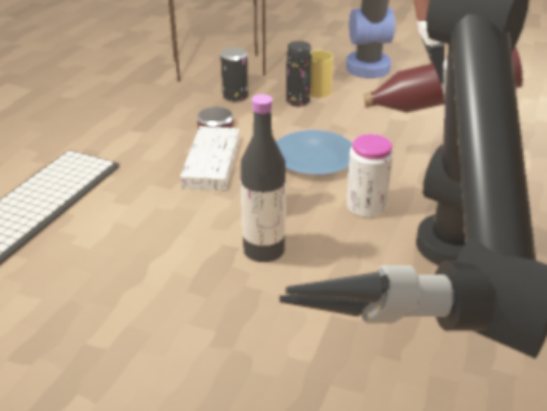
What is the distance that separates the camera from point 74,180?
138.6cm

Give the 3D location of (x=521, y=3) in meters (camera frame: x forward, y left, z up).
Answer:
(0.876, -0.328, 0.267)

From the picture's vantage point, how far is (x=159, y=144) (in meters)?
1.534

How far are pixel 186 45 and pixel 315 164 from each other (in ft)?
2.452

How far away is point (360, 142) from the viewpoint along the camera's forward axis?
1252 millimetres

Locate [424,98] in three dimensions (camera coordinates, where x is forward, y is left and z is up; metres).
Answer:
(1.321, -0.298, 0.212)

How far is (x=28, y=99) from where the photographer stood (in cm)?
171.1

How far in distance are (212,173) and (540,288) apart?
2.662ft

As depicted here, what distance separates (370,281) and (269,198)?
470 mm

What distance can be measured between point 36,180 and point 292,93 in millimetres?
630

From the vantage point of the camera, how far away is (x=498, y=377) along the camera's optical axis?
3.234 feet

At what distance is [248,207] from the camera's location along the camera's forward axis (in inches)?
45.00

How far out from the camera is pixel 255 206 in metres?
1.131

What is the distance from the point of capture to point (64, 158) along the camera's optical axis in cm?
145.4

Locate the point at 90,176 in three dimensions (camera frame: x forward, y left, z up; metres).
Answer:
(1.396, 0.370, 0.058)

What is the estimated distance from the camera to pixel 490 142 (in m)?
0.782
